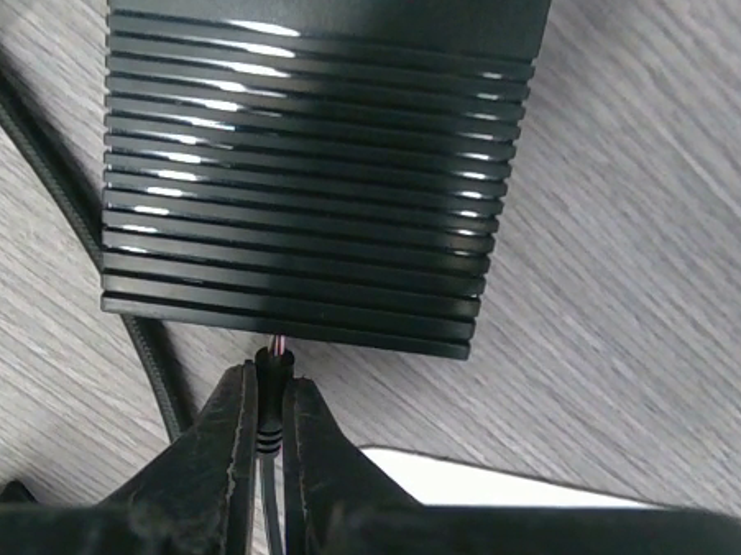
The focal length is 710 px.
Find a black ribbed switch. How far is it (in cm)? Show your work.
Location: (327, 109)
Endpoints: (106, 123), (518, 135)
Apparent size = √((518 - 106)² + (135 - 123)²) = 412 px
Physical size ≈ 6.5 cm
Distance from the camera = focal length · physical size / apparent size = 710 · 6.5 / 412 = 11.2 cm
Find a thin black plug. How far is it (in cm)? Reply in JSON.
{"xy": [271, 385], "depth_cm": 13.7}
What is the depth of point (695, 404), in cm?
15.5
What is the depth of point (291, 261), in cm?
11.9
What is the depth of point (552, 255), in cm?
14.4
